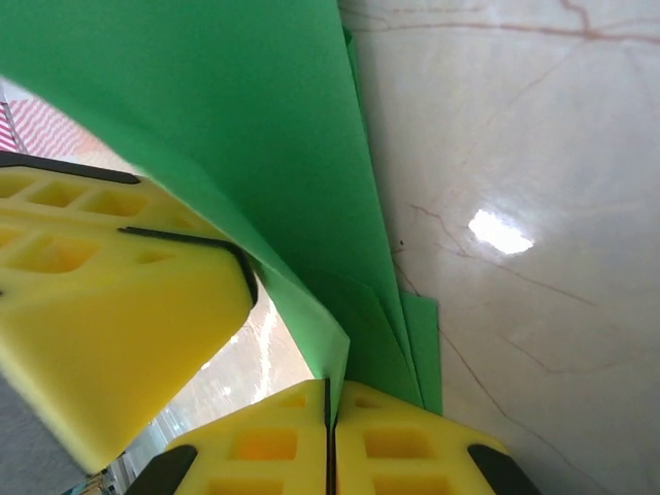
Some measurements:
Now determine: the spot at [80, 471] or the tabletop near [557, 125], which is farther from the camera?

spot at [80, 471]

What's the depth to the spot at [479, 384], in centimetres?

6.3

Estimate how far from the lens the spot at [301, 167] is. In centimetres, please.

7.1

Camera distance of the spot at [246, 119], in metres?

0.071

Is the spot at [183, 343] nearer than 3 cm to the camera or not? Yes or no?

no

